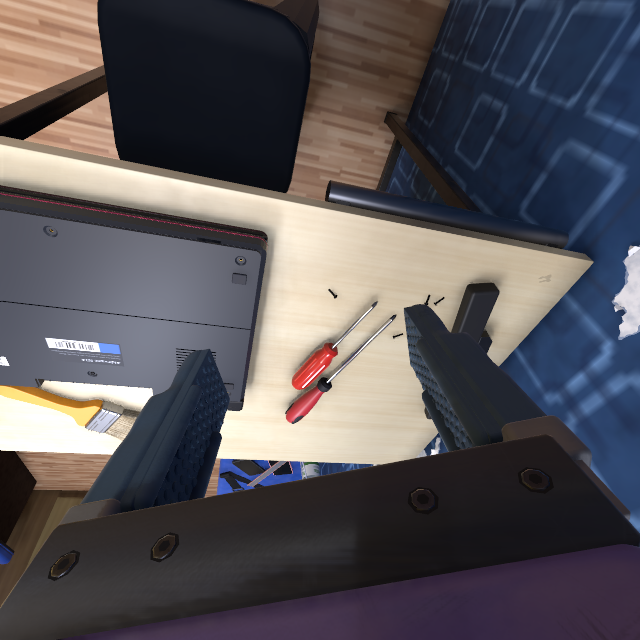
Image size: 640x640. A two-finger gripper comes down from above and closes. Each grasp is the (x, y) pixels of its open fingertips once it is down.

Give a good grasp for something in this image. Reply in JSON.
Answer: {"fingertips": [[317, 337], [344, 348]]}

